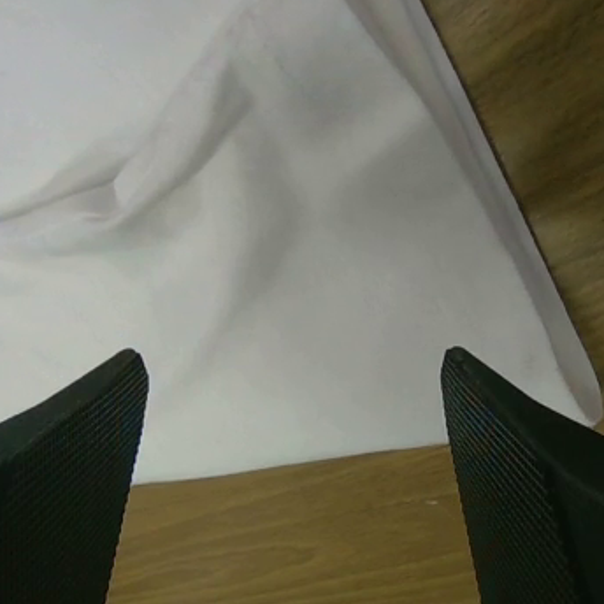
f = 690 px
Q1. How far is the white cloth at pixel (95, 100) from me, looking through this camera?
A1. Approximately 201 mm.

Q2. Compute the lateral displacement of the white cloth from the center of the fingertips.
A2. 58 mm to the left.

